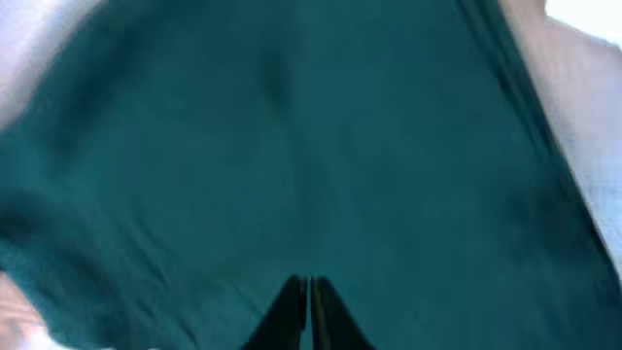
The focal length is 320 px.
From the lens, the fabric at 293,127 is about 17.7 centimetres away.
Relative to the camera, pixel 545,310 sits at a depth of 15.7 centimetres.
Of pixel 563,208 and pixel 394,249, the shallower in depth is pixel 563,208.
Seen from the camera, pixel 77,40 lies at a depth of 21.4 centimetres.
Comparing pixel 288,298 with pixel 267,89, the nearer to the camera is pixel 288,298.
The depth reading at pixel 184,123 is 20.4 centimetres.
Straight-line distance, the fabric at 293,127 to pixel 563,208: 13.5 centimetres.
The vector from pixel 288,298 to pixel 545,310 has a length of 15.4 centimetres.
